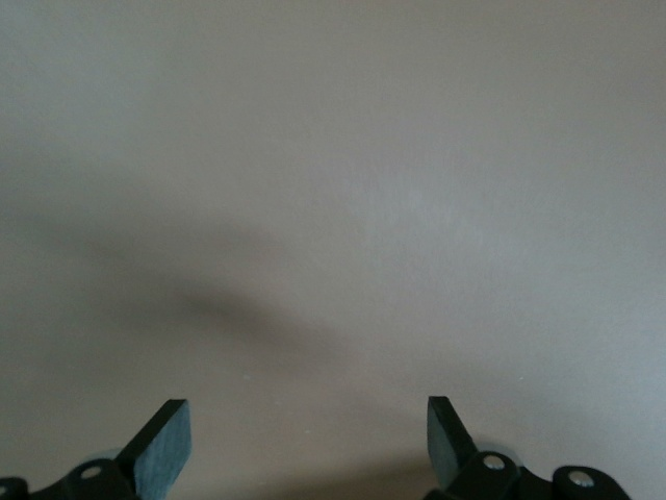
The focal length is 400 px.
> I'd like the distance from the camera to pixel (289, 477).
It's roughly 12.3 inches from the lens.
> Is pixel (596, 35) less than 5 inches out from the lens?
No.
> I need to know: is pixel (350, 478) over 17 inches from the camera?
No.
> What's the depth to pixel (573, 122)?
Roughly 12.1 inches from the viewpoint.
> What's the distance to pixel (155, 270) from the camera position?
Around 11.1 inches.
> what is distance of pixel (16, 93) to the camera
Its depth is about 10.2 inches.
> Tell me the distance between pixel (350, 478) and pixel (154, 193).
About 10.3 inches.
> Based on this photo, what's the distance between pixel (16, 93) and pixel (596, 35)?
approx 16.2 inches
